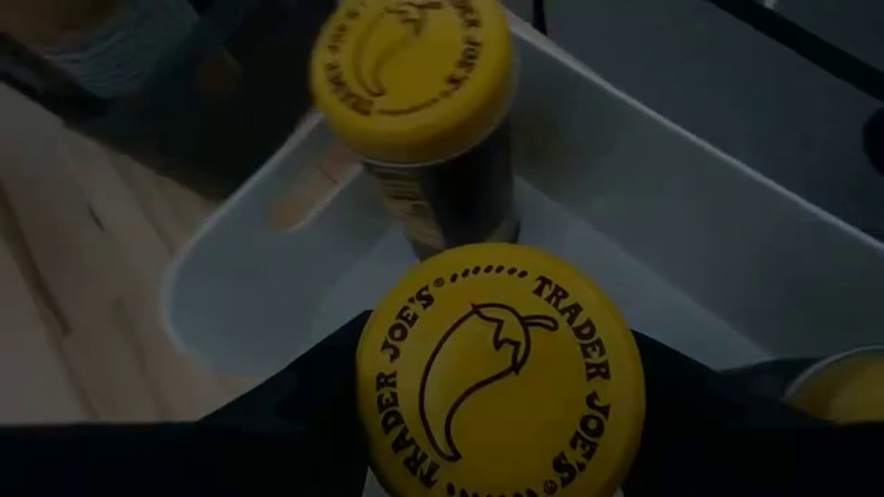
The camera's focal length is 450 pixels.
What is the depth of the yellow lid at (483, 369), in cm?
7.3
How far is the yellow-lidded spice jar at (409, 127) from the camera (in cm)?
10.7
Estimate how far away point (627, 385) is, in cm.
6.9
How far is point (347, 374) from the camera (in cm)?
7.5
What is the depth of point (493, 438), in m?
0.069
